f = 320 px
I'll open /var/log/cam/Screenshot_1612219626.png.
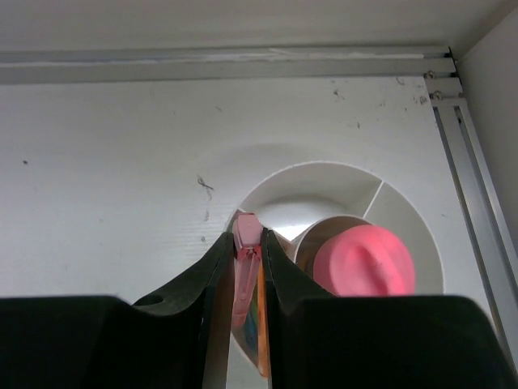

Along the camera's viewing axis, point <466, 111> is 385 mm out.
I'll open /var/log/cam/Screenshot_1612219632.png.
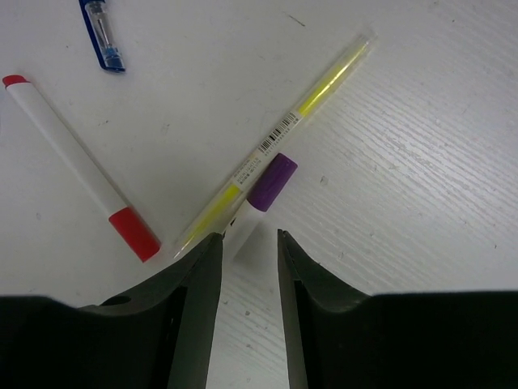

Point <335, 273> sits 175 mm from the camera.
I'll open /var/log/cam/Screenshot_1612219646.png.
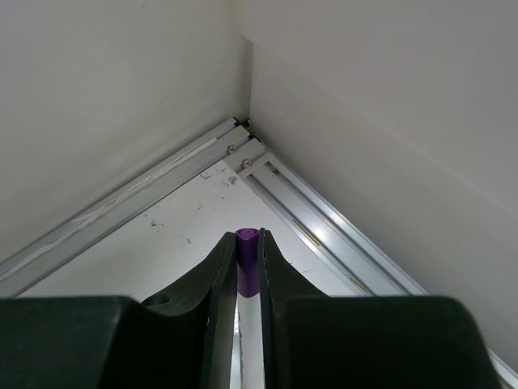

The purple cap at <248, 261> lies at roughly 135 mm from the camera.
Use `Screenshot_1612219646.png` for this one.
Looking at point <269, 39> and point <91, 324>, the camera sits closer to point <91, 324>.
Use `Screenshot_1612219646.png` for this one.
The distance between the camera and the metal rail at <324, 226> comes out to 374 mm.
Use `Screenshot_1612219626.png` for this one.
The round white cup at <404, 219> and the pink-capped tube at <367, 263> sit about 100 mm from each other.
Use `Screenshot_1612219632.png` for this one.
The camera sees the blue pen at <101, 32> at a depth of 163 mm.
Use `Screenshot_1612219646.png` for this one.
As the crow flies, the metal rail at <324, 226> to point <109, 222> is 243 mm.
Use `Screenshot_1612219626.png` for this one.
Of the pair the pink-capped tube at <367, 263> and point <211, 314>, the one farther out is the pink-capped tube at <367, 263>.
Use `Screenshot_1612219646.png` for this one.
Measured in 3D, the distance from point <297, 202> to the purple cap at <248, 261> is 260 mm.
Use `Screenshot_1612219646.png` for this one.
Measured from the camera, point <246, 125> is 459 mm away.
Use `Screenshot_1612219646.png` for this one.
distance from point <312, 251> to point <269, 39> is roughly 217 mm
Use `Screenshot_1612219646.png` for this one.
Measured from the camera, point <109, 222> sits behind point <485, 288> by 69 mm.
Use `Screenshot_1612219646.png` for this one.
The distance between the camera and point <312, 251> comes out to 341 mm.
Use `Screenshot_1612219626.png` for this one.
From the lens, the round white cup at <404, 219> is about 225 mm away.
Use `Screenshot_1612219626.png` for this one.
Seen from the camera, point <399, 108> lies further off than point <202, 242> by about 67 mm.
